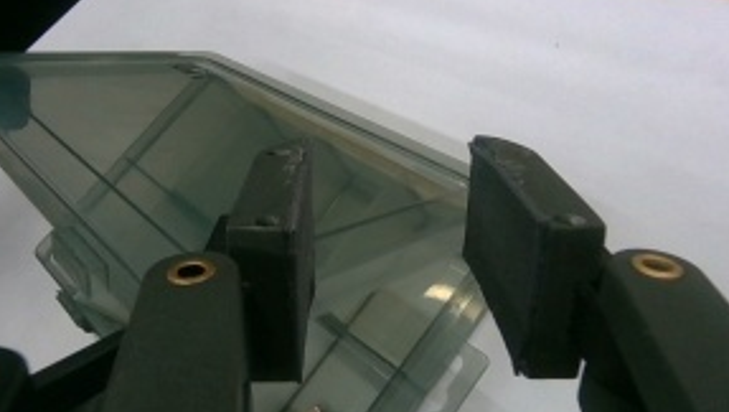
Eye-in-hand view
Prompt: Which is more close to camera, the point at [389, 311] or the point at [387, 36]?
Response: point at [389, 311]

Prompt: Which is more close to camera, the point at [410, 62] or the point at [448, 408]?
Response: point at [448, 408]

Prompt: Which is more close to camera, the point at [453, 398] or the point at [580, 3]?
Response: point at [453, 398]

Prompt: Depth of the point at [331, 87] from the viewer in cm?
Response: 32.3

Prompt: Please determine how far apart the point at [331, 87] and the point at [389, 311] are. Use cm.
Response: 14.6

